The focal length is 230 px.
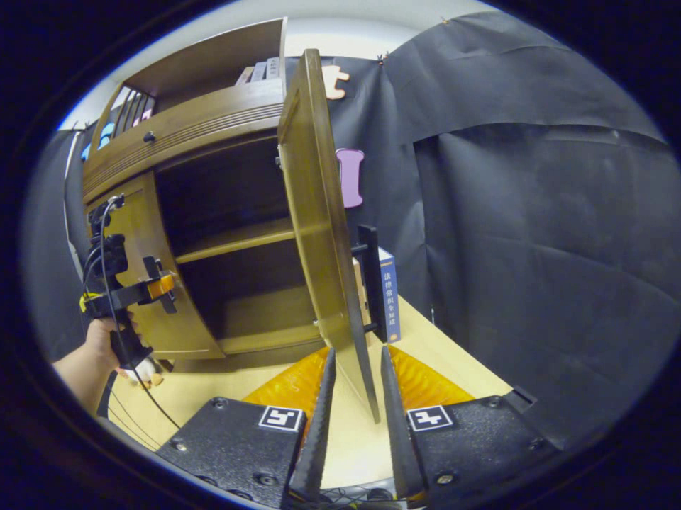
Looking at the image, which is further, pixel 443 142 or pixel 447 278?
pixel 447 278

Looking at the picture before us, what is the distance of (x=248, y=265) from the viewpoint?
0.741 m

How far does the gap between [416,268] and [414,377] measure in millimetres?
1079

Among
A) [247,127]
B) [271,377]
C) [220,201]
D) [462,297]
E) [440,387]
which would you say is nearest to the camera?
[440,387]

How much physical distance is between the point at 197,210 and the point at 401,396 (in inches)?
28.65

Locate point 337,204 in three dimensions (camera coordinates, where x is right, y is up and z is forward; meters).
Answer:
(-0.002, 0.036, 0.140)

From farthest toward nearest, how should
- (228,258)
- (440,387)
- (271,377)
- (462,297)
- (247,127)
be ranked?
(462,297)
(228,258)
(271,377)
(247,127)
(440,387)

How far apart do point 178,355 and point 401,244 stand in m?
1.058

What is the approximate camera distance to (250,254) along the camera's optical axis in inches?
28.75

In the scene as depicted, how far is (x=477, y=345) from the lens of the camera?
2.462 feet

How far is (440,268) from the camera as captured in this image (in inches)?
38.42

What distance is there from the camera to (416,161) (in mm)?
961

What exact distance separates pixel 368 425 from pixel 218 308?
2.094ft

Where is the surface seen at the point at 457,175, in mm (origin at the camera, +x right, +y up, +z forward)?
(402, 319, 668)

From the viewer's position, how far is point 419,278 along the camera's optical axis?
1.125 metres

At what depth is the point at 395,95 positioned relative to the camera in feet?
2.748

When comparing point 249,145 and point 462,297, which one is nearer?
point 249,145

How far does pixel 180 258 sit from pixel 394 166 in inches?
37.90

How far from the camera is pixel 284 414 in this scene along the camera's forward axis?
0.062 metres

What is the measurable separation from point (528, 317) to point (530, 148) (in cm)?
57.6

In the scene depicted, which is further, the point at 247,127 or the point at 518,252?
the point at 518,252

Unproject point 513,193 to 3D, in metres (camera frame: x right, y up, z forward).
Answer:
(0.489, 0.206, 0.489)

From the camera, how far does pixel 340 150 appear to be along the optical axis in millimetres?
894
